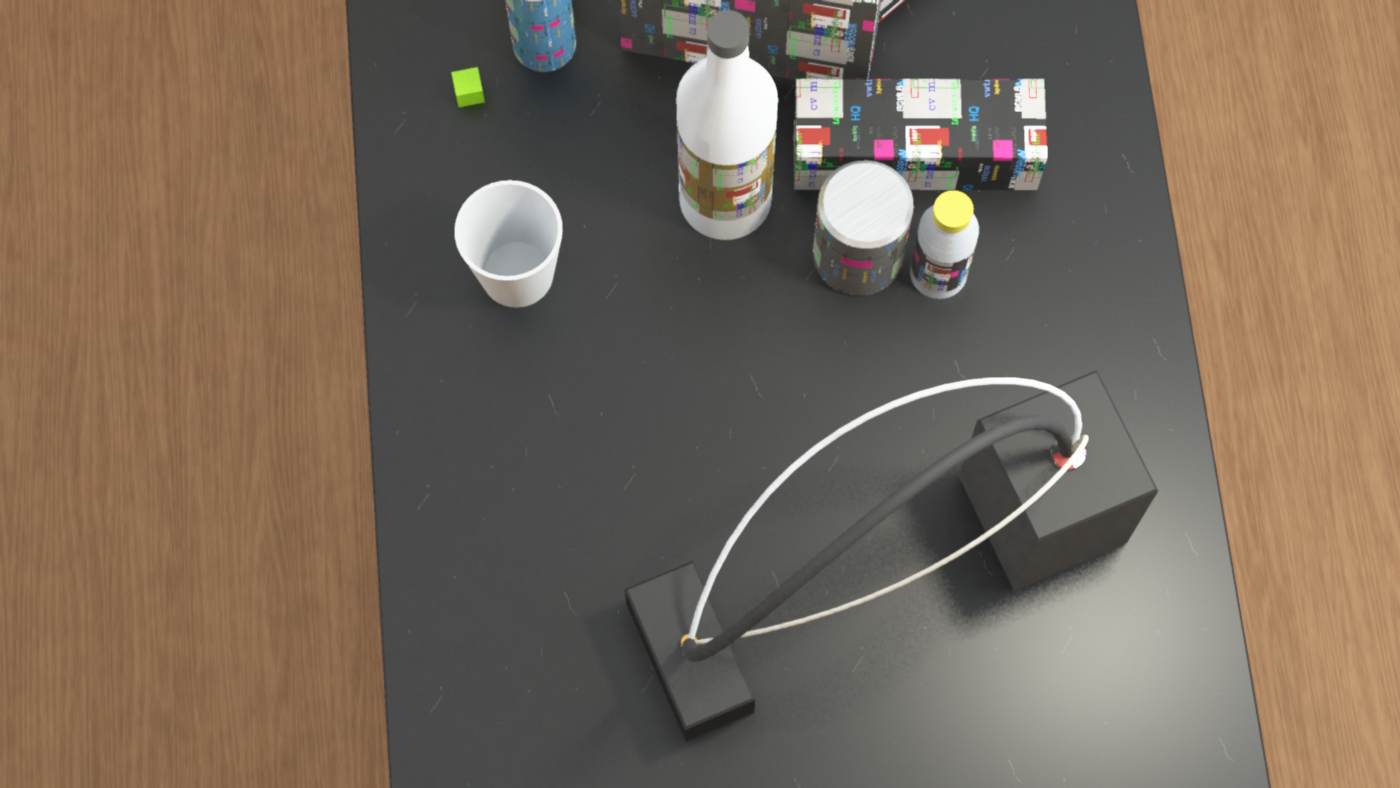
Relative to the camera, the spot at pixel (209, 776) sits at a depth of 8.4 ft.
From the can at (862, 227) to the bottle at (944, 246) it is 0.2 ft.
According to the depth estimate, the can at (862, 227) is 6.3 ft from the camera.
